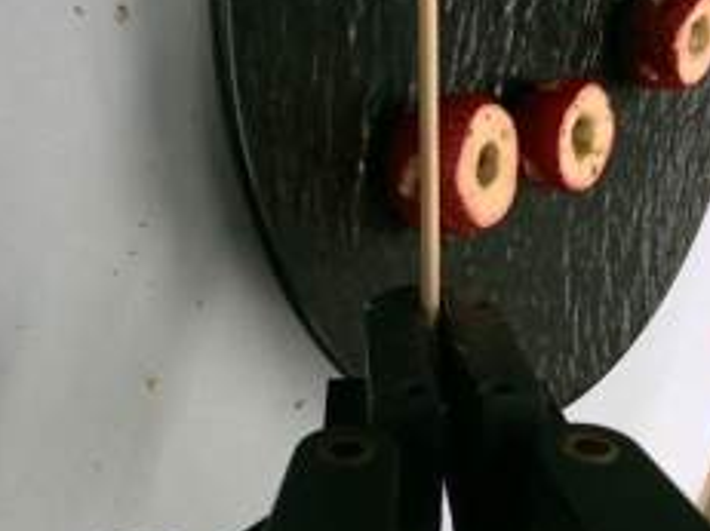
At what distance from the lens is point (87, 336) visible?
0.403 ft

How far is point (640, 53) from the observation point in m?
0.196

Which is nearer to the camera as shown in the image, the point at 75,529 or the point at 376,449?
the point at 376,449

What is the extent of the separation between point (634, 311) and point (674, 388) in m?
0.118

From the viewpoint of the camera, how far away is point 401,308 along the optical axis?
9.7 centimetres

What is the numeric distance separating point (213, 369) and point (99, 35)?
0.068 metres

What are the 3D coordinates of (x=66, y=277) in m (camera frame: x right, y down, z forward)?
(-0.051, 0.002, 0.118)

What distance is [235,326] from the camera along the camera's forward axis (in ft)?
0.474

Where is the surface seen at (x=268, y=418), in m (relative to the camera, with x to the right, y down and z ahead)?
(-0.020, 0.036, 0.155)

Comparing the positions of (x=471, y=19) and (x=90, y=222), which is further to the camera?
(x=471, y=19)

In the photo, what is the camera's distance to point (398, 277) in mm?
151

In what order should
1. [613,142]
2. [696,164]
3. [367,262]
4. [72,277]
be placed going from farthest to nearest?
[696,164], [613,142], [367,262], [72,277]

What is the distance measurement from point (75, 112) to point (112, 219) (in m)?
0.019

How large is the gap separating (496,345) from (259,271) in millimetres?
73

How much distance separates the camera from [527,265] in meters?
0.191

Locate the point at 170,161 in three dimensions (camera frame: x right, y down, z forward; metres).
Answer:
(-0.035, -0.020, 0.128)

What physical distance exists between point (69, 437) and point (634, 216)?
184 millimetres

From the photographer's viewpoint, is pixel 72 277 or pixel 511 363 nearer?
pixel 511 363

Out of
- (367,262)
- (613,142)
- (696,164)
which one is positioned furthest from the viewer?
(696,164)

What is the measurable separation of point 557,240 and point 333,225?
0.093m

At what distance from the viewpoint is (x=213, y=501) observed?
14.9cm

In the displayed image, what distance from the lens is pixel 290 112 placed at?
0.120 meters

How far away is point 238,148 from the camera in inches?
4.32
